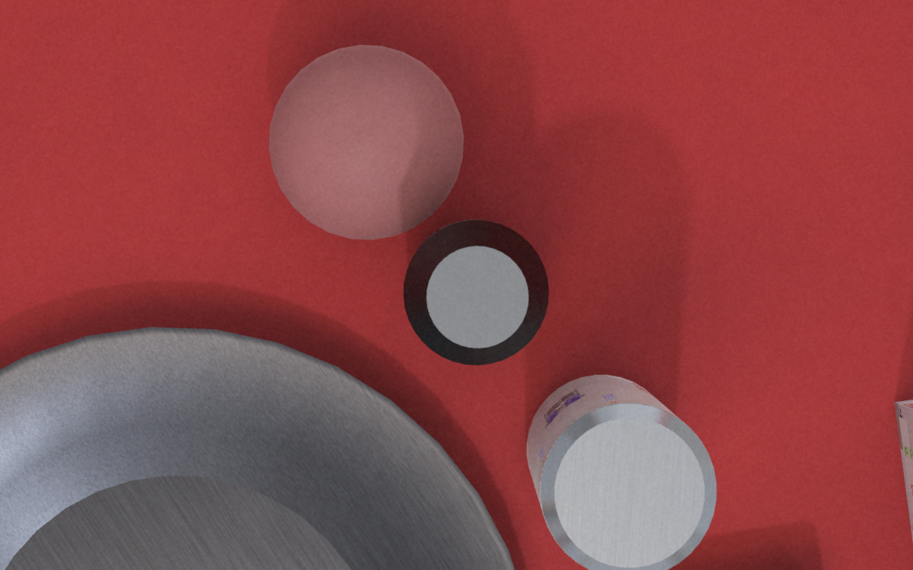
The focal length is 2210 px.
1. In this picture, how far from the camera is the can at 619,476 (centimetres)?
about 66.1cm
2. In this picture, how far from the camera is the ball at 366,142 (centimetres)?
about 72.5cm
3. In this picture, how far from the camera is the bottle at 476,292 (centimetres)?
about 65.0cm
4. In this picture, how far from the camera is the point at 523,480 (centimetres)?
about 79.5cm
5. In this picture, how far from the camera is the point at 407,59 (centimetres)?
about 74.6cm
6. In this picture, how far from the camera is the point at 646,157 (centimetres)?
about 79.2cm
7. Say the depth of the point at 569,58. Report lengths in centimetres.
about 79.1cm
